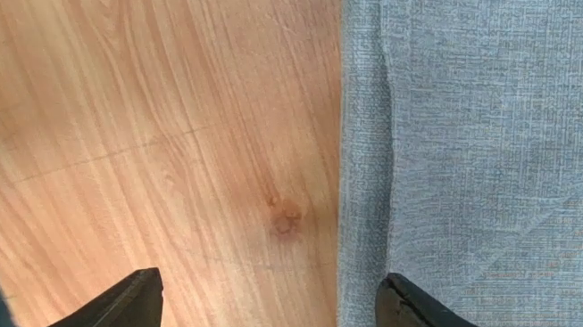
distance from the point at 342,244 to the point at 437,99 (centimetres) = 6
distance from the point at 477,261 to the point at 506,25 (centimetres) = 8
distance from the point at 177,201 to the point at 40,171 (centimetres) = 5
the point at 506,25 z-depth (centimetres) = 19
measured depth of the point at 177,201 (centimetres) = 21
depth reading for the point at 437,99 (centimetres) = 19
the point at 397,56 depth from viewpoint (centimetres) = 19
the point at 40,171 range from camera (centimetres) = 21
